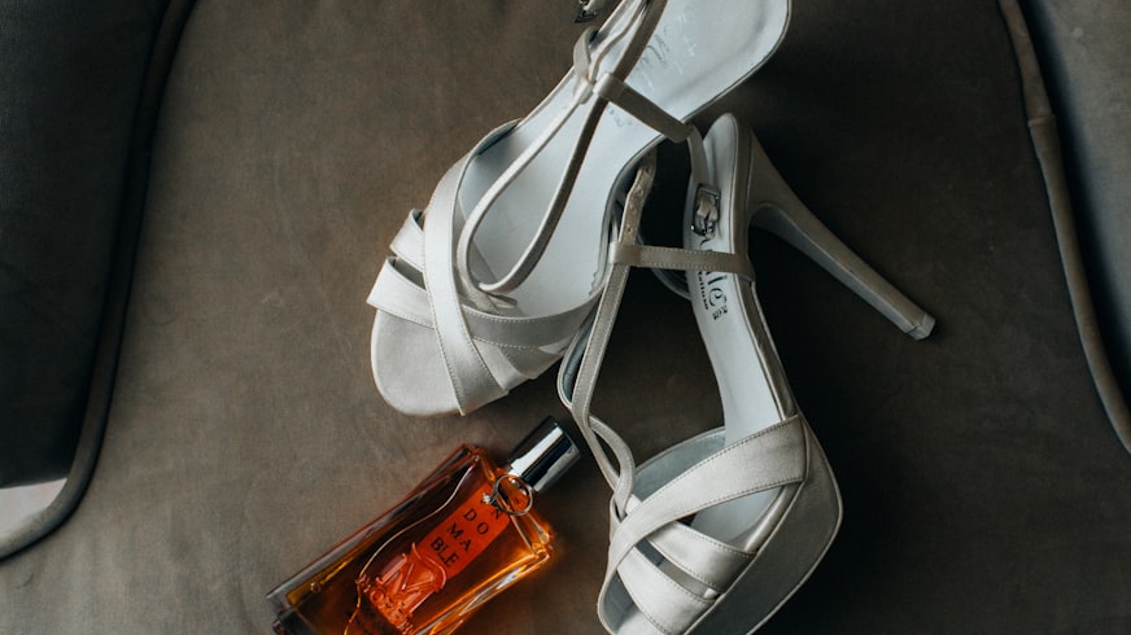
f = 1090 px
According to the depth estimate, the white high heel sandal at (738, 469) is 41cm from the camera.
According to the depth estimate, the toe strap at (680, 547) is 42cm from the camera.
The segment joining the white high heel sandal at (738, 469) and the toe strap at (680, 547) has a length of 4cm.
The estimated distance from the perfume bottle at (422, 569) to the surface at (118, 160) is 23cm.
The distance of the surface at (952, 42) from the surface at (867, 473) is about 20cm.
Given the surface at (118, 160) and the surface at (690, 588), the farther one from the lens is the surface at (118, 160).
